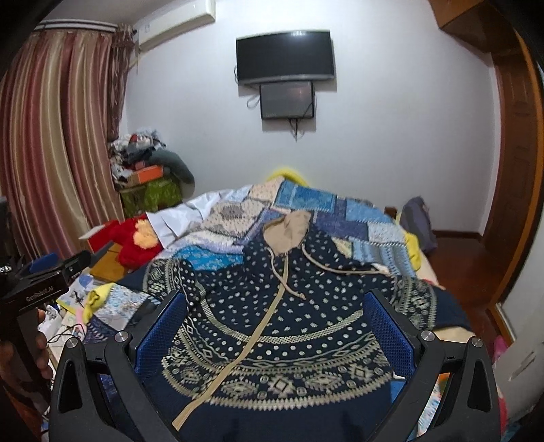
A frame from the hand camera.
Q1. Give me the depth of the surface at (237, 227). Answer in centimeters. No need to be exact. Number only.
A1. 77

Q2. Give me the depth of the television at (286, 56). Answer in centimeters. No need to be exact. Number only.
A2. 117

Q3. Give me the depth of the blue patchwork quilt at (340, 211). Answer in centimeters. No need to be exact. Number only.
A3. 83

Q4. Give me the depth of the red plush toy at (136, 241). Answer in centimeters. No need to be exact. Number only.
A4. 65

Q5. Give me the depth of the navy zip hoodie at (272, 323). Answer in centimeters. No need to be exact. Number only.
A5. 36

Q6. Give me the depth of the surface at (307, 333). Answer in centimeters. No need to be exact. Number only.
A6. 33

